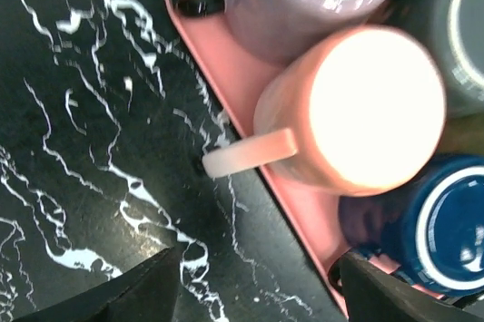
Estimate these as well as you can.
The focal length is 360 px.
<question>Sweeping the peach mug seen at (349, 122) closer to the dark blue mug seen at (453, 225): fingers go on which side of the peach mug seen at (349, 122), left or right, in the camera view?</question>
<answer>left</answer>
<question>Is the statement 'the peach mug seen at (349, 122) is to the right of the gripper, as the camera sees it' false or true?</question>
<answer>true</answer>
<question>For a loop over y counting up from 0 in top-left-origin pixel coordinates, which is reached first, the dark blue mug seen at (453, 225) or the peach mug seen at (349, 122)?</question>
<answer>the peach mug</answer>
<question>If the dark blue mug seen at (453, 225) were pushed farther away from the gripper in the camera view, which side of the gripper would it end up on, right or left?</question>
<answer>right</answer>
